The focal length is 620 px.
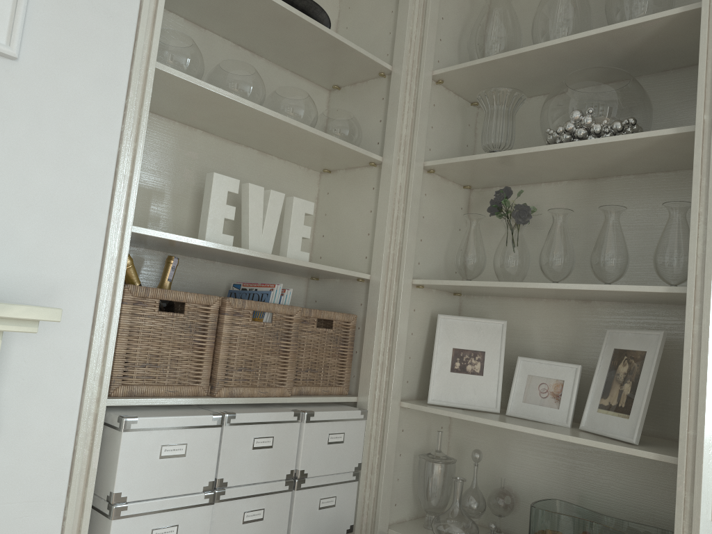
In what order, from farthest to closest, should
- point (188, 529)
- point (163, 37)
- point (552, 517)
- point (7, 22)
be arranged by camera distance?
1. point (552, 517)
2. point (163, 37)
3. point (188, 529)
4. point (7, 22)

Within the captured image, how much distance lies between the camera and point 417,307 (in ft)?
7.01

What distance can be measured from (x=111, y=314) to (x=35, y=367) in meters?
0.19

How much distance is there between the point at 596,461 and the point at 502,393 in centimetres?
38

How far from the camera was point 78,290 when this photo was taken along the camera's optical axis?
133cm

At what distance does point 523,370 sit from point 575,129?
76cm

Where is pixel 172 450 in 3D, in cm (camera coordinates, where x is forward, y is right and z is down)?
(146, -43, 44)

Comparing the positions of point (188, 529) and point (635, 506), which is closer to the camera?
point (188, 529)

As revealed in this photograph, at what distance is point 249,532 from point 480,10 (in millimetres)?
1861

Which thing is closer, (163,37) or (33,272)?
(33,272)

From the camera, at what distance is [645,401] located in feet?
5.26

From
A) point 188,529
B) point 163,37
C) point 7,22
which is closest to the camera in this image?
point 7,22

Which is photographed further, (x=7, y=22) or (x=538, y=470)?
(x=538, y=470)

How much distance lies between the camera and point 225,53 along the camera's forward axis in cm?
204

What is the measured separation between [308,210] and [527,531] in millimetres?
1273

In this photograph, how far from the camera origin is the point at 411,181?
208 centimetres

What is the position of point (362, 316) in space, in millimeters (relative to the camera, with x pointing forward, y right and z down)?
(2104, 23, 167)

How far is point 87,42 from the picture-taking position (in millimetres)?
1338

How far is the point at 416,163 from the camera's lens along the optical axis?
209cm

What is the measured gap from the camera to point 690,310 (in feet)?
4.73

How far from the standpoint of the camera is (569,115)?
5.86ft

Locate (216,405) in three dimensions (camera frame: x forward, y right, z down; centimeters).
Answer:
(172, -39, 38)

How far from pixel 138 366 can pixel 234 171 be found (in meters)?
0.80
